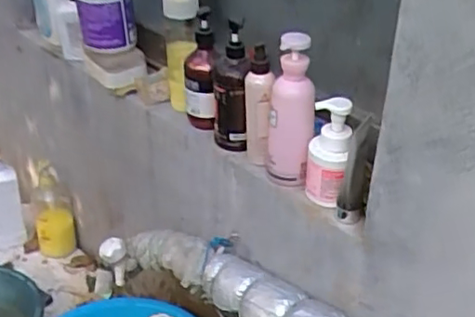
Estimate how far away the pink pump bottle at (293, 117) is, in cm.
88.6
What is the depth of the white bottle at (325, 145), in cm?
87.2
